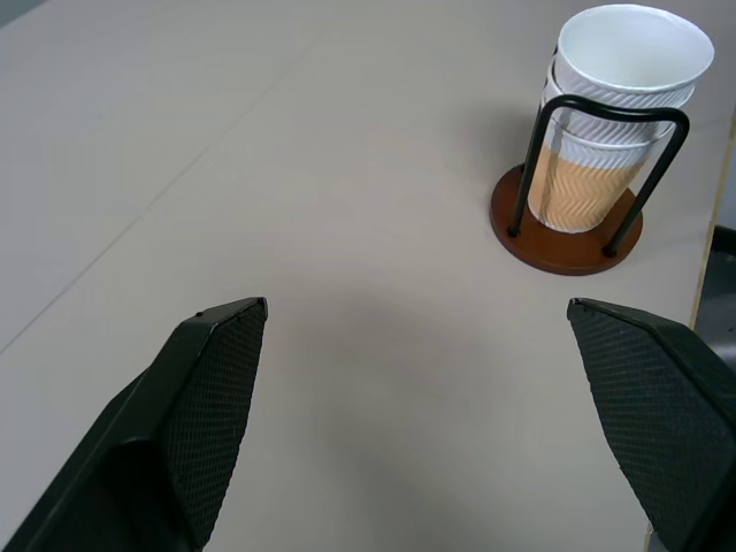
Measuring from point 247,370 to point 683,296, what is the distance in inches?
12.12

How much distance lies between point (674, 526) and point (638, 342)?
0.093 ft

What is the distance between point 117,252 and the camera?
0.360 metres

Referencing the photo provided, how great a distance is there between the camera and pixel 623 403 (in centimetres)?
8.1

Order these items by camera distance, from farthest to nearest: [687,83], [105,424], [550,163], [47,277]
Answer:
[47,277] → [550,163] → [687,83] → [105,424]

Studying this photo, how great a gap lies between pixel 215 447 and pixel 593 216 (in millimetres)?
297

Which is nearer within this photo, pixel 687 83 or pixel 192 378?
pixel 192 378

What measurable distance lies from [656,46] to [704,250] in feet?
0.493

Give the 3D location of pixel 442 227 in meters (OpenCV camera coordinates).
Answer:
(0.056, -0.038, 0.342)

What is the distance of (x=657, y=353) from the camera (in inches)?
2.83

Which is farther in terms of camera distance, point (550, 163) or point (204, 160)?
point (204, 160)

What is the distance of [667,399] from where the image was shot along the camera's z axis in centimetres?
6.9

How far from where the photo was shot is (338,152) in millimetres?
394

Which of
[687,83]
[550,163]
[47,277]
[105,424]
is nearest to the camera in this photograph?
[105,424]

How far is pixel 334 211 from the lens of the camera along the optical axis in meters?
0.360

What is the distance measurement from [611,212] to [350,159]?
20.8 cm

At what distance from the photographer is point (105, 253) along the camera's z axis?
14.20 inches

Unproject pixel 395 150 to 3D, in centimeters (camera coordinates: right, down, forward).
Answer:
(2.3, -11.0, 38.8)

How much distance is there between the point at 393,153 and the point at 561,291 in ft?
0.585

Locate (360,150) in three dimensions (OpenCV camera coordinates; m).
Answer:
(-0.006, -0.111, 0.393)

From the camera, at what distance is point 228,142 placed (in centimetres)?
41.6

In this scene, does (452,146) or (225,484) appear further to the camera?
(452,146)

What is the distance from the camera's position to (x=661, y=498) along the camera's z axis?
0.070m
